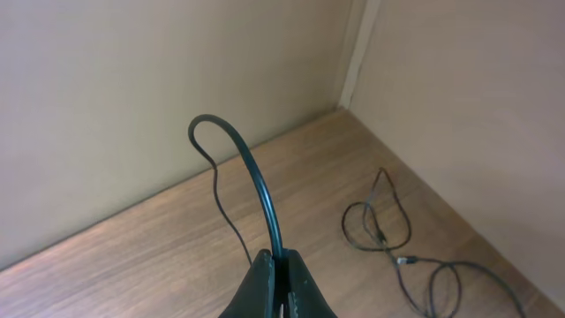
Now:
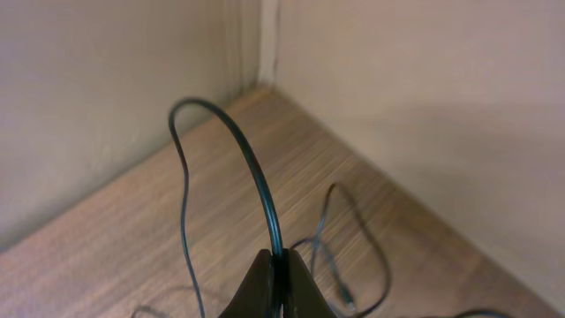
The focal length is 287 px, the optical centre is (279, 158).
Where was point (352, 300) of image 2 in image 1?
[385, 239]
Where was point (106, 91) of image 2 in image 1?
[263, 100]
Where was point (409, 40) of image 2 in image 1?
[436, 92]
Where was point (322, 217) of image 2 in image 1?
[372, 193]
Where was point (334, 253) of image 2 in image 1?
[376, 213]
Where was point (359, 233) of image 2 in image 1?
[394, 206]
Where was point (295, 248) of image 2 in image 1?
[353, 206]
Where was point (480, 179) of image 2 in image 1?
[473, 177]
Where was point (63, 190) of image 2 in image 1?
[223, 151]
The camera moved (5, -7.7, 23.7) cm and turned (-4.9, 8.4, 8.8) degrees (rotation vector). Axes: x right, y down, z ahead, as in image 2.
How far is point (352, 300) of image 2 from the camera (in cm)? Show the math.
In image 1: (385, 239)
Lens distortion: small
Without the rotation = (385, 239) rotated by (4.9, -8.4, -8.8) degrees = (347, 197)
Parallax in y = 197 - 300 = -103 px
Pixels from centre = 197 - 158 = 39 px
Depth = (focal length * move down - pixels from centre * move ahead) / parallax = (287 * (-7.7) - 39 * 23.7) / (-103) = (-2209.9 - 924.3) / (-103) = -3134.2 / (-103) = 30.4 cm
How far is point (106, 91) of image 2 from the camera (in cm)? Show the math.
In image 1: (263, 100)
Lens distortion: small
Without the rotation = (263, 100) rotated by (4.9, -8.4, -8.8) degrees = (208, 79)
Parallax in x = 208 - 106 = 102 px
Pixels from centre = 208 - 279 = -71 px
Depth = (focal length * move right - pixels from centre * move ahead) / parallax = (287 * 5 - (-71) * 23.7) / 102 = (1435 - (-1682.7)) / 102 = 3117.7 / 102 = 30.6 cm
